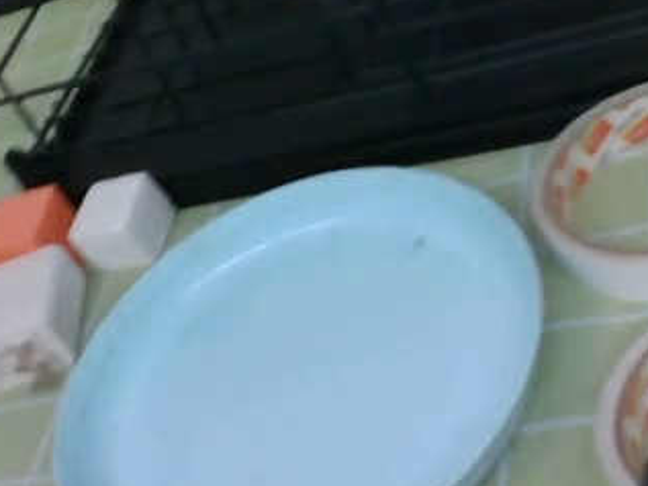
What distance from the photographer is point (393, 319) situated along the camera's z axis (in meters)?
0.454

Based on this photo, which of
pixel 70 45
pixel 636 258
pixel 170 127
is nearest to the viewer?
pixel 636 258

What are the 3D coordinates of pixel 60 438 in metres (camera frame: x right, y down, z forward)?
(-0.098, 0.073, 0.457)

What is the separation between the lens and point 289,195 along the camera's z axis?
505mm

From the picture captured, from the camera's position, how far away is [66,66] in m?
0.719

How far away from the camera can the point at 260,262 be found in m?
0.508

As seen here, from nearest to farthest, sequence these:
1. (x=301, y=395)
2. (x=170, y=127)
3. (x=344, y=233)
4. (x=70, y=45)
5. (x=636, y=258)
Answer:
(x=636, y=258), (x=301, y=395), (x=344, y=233), (x=170, y=127), (x=70, y=45)

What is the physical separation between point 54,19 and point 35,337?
330mm

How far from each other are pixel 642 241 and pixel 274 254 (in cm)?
14.9

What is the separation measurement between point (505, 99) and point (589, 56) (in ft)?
0.117

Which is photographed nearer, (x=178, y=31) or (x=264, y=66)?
(x=264, y=66)

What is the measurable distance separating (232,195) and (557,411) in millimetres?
202

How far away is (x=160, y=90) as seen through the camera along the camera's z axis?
59.4 centimetres

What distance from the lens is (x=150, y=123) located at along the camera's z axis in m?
0.576

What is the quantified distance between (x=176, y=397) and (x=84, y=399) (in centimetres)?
3.5

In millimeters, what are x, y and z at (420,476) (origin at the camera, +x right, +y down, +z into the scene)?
(30, 74, 400)

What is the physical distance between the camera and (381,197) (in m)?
0.491

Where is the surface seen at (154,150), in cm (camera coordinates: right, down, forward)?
(-7.6, -4.2, 54.8)

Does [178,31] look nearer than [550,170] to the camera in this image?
No

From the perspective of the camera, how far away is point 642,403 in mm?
370

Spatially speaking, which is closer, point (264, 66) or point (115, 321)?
point (115, 321)

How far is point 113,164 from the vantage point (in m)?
0.555

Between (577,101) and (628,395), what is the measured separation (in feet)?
0.477
